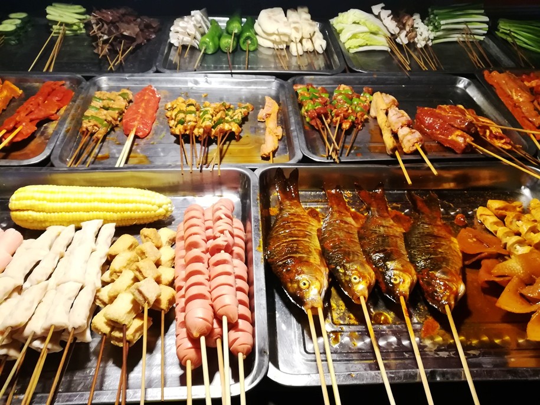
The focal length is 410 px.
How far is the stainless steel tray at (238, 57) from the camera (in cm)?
89.1
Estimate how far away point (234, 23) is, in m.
0.871
